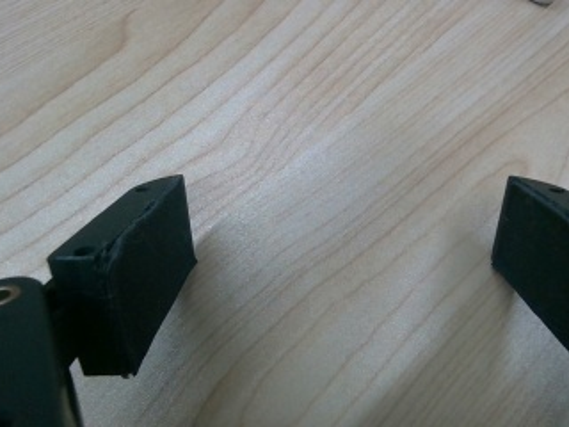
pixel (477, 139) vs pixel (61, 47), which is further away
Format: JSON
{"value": "pixel (61, 47)"}
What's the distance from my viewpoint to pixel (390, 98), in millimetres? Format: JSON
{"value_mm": 122}
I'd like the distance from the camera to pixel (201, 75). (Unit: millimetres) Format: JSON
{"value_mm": 130}
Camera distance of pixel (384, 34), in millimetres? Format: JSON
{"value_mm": 132}
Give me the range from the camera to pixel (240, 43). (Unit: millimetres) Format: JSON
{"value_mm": 134}
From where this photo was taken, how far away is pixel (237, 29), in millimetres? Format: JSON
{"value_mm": 137}
